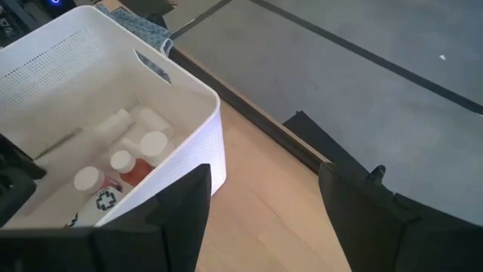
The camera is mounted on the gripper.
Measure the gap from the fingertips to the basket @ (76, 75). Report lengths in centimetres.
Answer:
43.5
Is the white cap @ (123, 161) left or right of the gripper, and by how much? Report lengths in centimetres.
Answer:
left 18.1
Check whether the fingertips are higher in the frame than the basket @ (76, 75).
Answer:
no
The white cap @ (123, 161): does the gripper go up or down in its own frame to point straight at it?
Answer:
down
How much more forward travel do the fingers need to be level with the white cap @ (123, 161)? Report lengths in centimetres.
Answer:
22.3
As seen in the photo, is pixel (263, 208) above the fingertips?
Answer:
no
